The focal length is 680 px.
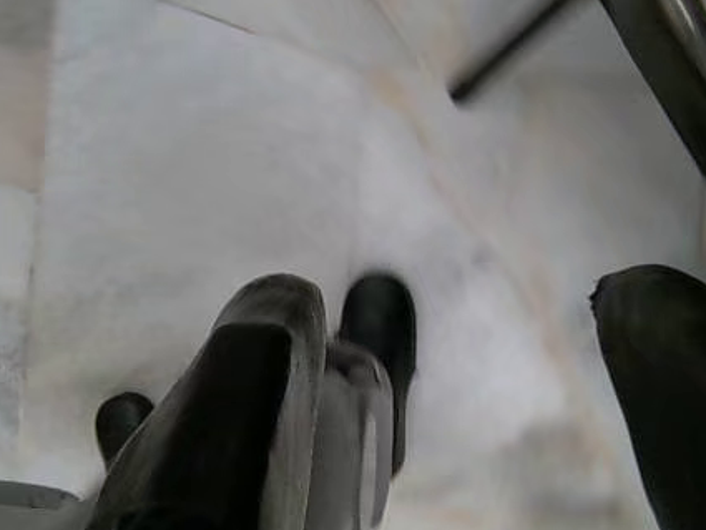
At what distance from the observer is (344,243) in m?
0.672

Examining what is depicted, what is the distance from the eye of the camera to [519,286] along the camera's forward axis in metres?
0.659

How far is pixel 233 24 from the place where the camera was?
66.8 cm

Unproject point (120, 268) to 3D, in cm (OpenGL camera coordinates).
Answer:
(-23.6, -0.3, -69.0)

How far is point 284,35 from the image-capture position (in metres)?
0.665

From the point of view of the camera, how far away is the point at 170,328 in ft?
2.261

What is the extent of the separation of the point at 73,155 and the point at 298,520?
0.686m

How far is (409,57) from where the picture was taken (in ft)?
2.152

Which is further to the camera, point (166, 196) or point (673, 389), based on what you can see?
point (166, 196)

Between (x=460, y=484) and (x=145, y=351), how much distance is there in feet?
1.122

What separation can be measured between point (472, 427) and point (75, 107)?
51.4 centimetres

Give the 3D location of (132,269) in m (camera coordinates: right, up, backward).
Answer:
(-0.223, -0.005, -0.689)

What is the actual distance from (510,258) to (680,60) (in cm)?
41.0

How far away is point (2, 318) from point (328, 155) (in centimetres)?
37.6

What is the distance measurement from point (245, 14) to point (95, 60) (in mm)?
161

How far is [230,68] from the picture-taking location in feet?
2.201

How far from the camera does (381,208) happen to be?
667mm

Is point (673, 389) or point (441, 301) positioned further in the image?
point (441, 301)

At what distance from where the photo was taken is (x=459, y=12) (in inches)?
25.55

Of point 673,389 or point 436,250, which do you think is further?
point 436,250

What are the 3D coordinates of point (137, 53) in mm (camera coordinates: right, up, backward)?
(-219, 214, -677)
